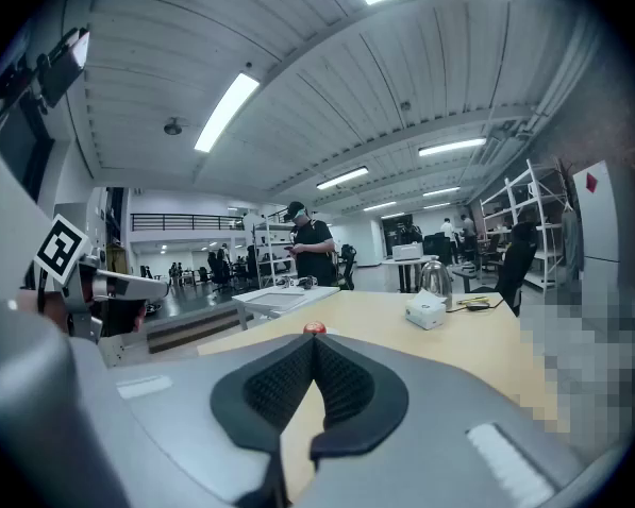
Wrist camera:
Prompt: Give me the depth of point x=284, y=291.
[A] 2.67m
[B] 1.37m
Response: B

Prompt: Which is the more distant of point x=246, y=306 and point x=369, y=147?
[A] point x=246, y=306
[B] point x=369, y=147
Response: B

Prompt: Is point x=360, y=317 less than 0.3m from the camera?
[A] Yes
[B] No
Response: B

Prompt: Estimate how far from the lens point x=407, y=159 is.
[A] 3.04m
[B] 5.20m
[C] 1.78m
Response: A

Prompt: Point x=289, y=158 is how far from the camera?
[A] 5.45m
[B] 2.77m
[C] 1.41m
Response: B

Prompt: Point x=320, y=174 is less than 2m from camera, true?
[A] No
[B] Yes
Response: A

